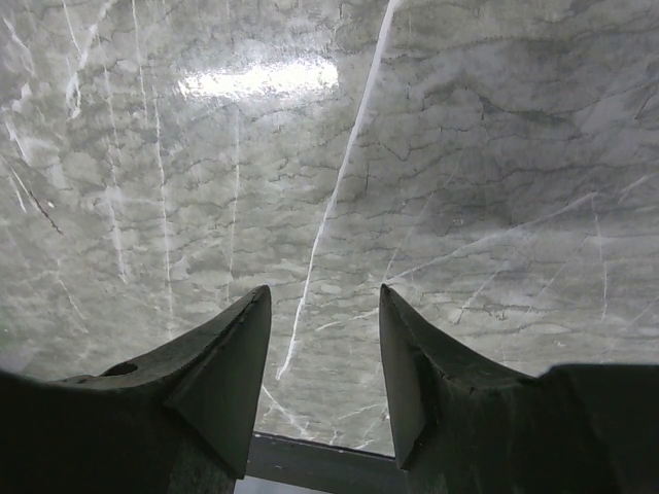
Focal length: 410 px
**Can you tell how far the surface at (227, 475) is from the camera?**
About 9.3 cm from the camera.

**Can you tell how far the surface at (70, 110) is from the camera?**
About 16.3 cm from the camera.

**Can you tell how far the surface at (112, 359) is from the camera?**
About 32.9 cm from the camera.

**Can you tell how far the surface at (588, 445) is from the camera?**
About 3.0 cm from the camera.

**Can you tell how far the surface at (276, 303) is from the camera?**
About 22.2 cm from the camera.

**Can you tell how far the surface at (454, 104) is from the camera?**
About 12.7 cm from the camera.

